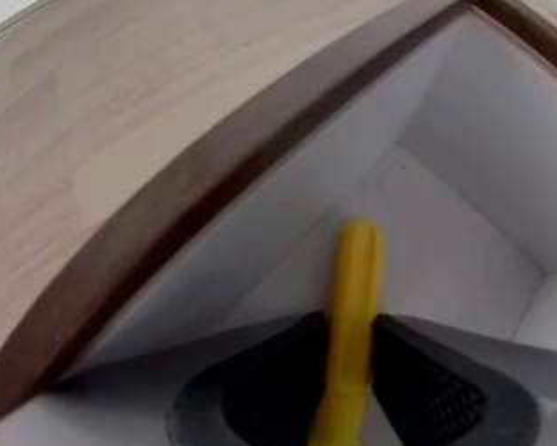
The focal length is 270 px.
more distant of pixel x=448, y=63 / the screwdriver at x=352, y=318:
screwdriver at x=352, y=318
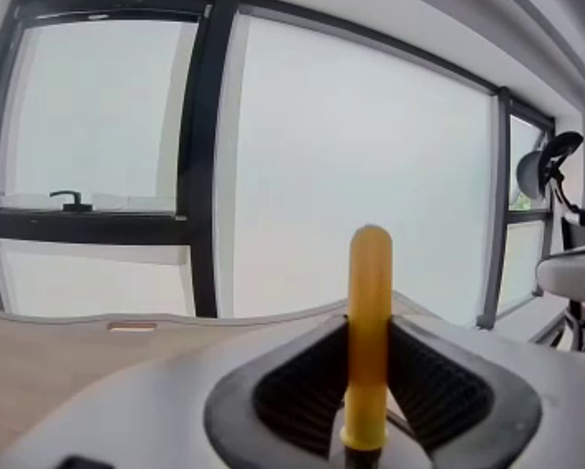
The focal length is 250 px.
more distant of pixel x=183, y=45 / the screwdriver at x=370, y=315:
pixel x=183, y=45
